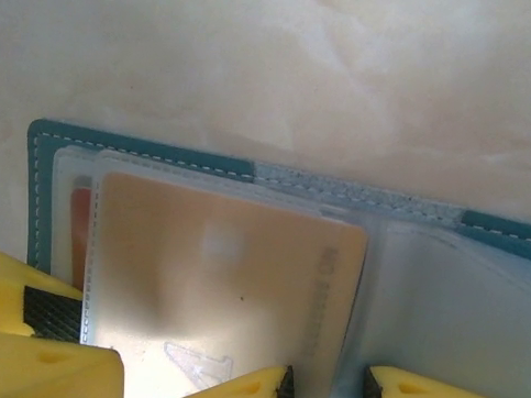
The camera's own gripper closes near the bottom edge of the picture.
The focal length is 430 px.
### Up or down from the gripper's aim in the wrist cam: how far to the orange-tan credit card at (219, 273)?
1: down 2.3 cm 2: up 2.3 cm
2

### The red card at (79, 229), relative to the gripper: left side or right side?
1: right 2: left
2

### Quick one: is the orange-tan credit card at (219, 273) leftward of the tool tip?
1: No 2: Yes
2

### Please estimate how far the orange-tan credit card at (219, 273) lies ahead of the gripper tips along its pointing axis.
0.8 cm.

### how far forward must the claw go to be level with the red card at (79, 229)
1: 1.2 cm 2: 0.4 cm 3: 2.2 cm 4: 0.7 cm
3

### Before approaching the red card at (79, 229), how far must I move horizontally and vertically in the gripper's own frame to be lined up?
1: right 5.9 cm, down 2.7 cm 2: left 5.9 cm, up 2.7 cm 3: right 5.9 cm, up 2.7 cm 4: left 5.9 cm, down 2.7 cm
2

